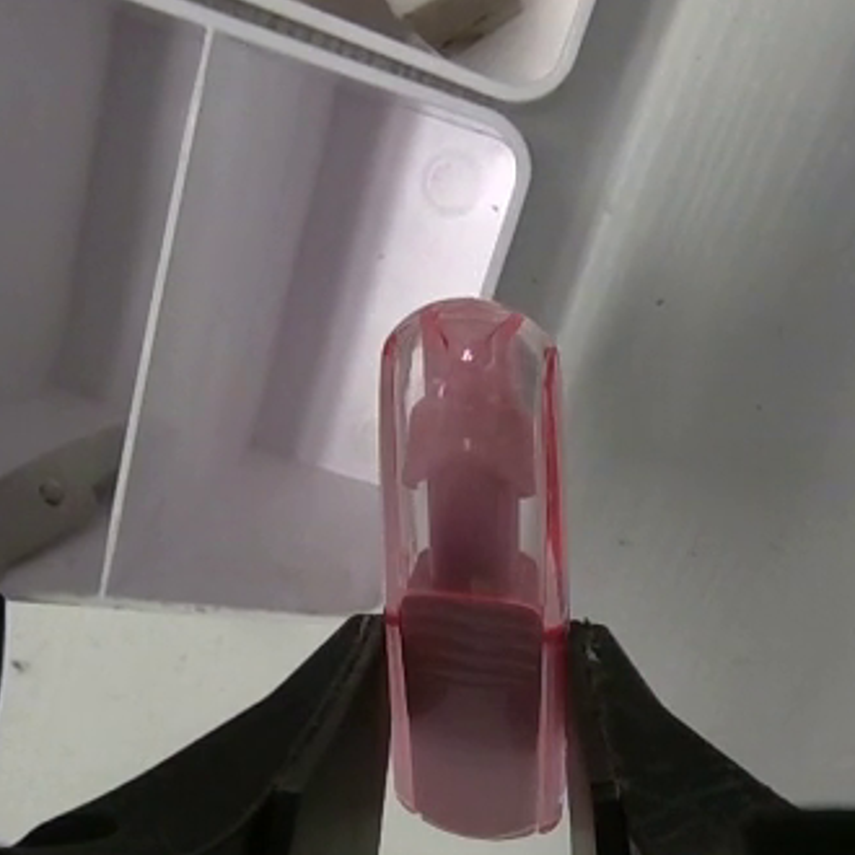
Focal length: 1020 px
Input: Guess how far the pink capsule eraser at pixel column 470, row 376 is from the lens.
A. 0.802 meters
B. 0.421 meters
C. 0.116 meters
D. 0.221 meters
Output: C
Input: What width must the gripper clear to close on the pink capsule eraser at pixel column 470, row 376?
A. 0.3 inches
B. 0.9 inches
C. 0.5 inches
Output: B
